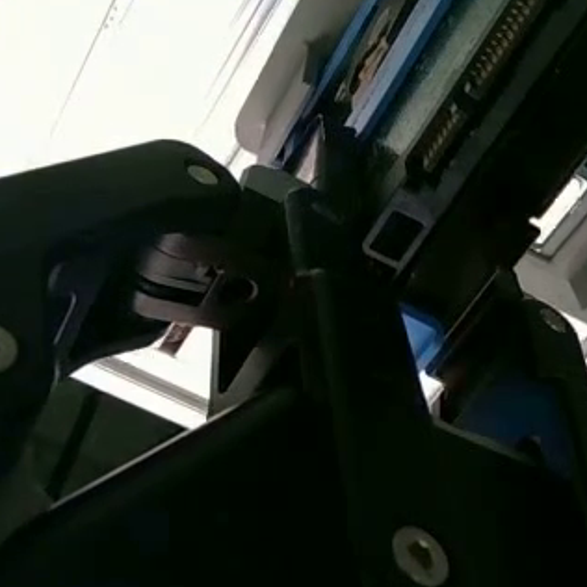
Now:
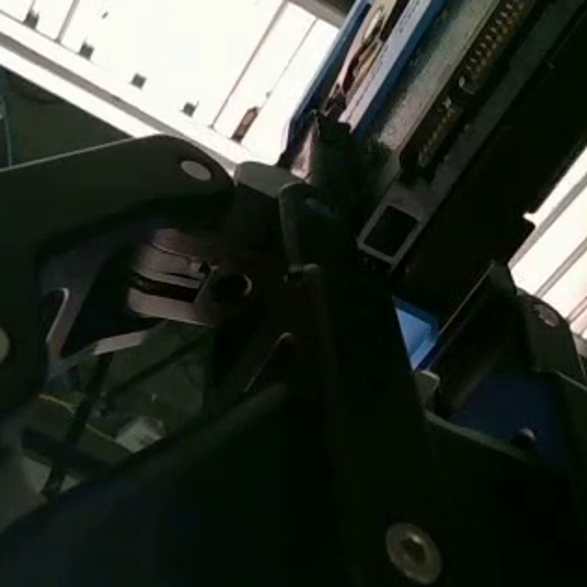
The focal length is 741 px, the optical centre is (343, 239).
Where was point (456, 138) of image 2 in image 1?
moved
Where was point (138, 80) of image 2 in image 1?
hidden
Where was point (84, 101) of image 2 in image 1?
out of view
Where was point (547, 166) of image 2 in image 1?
moved
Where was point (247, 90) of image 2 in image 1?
hidden
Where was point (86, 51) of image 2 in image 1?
out of view
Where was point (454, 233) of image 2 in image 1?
moved
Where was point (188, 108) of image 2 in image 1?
hidden
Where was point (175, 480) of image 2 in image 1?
on the gripper
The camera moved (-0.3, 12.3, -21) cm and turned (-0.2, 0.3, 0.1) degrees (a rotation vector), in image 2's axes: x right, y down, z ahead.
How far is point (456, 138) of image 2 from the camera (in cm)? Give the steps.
Match in image 1: it moved, so can't triangulate
Depth by eye ≈ 12.5 cm
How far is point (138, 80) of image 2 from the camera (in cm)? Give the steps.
Match in image 1: hidden, so can't triangulate
Depth by eye ≈ 52.7 cm
